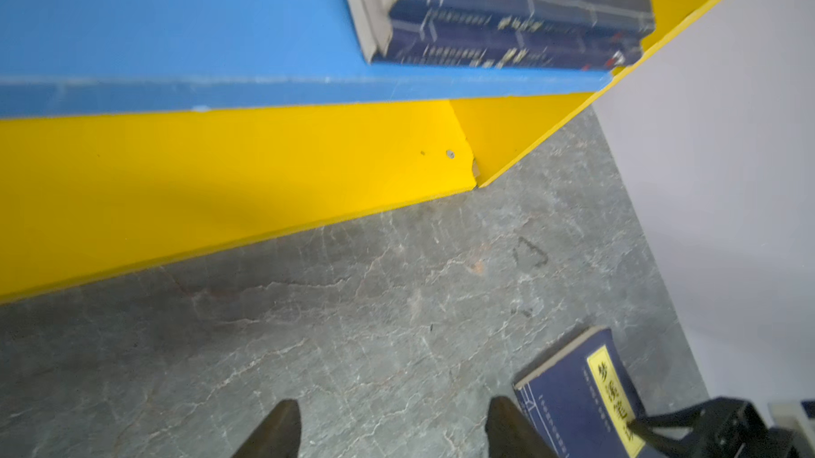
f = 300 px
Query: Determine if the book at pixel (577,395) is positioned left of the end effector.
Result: no
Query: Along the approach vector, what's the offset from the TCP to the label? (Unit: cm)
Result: 12.5 centimeters
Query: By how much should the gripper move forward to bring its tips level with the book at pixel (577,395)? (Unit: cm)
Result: 12.3 centimeters
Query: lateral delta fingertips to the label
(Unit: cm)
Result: right by 21.2 centimeters
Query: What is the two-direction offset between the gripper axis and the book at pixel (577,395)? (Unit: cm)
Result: right by 17.1 centimeters, down by 15.0 centimeters
